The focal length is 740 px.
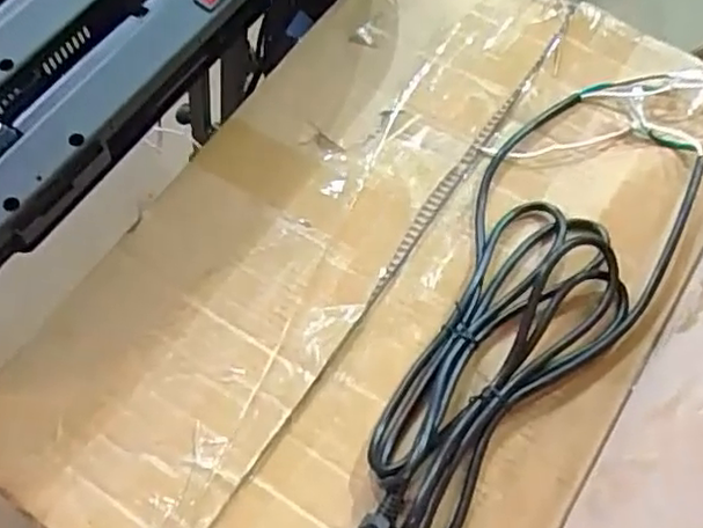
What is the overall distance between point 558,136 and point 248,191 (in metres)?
0.24

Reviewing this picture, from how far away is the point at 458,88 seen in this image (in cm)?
57.3

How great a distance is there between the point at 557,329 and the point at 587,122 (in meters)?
0.18

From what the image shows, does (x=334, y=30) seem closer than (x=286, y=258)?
No

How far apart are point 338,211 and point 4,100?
0.23m

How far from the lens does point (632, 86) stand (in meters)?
0.56

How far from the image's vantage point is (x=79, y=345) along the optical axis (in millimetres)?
485

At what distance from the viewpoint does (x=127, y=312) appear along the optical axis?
19.33 inches

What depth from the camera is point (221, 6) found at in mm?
473

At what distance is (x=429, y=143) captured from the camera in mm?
555

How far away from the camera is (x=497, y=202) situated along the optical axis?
0.54 meters

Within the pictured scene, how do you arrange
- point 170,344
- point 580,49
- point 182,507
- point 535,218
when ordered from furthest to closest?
point 580,49
point 535,218
point 170,344
point 182,507

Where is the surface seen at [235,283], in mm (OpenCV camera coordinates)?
(-79, 13, 506)

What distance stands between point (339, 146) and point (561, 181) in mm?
165

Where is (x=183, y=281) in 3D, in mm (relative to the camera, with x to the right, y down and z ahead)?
(-114, 12, 503)

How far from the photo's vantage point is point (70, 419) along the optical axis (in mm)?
461

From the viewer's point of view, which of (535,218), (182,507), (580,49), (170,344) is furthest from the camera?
(580,49)

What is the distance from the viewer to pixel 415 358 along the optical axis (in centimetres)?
48.4

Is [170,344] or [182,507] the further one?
[170,344]

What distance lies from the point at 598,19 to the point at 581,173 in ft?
0.45

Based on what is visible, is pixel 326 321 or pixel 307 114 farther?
pixel 307 114

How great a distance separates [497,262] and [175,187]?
0.24 metres

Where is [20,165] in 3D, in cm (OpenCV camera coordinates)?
(-18.2, -5.4, 40.9)
